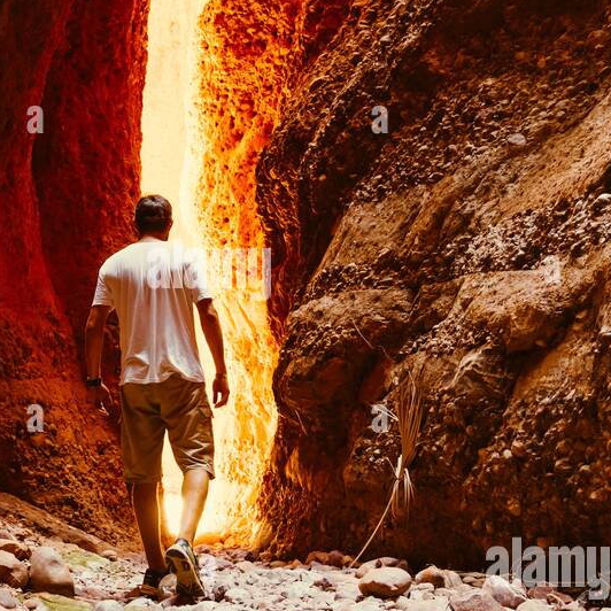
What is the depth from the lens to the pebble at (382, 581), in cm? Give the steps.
Edge pixels: (359, 579), (411, 585)
Real span across the view ~ 23.5 cm
Apparent span = sqrt((411 - 359)**2 + (585 - 579)**2) = 52 px
Focal length ~ 840 px
Distance = focal length * real span / apparent span = 840 * 23.5 / 52 = 379.6 cm
